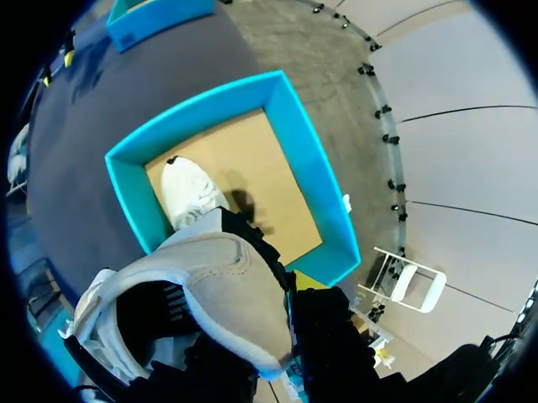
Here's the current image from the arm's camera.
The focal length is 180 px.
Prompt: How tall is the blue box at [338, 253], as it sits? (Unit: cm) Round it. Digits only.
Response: 13

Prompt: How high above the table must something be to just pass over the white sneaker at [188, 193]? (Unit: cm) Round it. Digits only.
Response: 9

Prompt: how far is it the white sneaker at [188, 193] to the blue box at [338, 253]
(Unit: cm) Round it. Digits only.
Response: 32

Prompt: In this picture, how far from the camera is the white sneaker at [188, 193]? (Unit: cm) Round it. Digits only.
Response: 25

